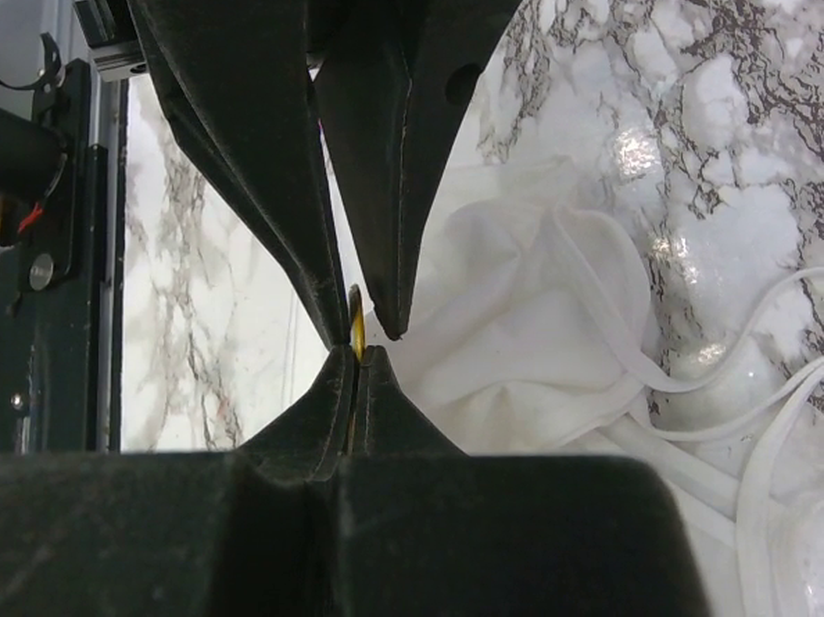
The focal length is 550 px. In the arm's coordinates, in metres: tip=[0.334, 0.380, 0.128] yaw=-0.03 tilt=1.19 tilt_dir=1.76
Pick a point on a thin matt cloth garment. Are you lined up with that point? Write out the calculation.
Thin matt cloth garment: at (523, 359)
Going straight down, the gripper lands at: (428, 374)
Offset right in the picture ≈ 0.029 m
Offset up in the picture ≈ 0.006 m
Picture right, in the arm's axes = (cos(yaw), sin(yaw)) = (cos(-0.03), sin(-0.03)) = (1.000, -0.030)
Picture up, in the arm's axes = (-sin(yaw), cos(yaw)) = (0.030, 1.000)
Move = offset right × picture right + offset up × picture up = 0.029 × (1.000, -0.030) + 0.006 × (0.030, 1.000) = (0.029, 0.005) m
New position = tip + move = (0.334, 0.380) + (0.029, 0.005) = (0.363, 0.385) m
Length of the move = √(0.029² + 0.005²) = 0.029 m
Lined up (within 0.02 m)? 0.029 ≥ 0.02, so no
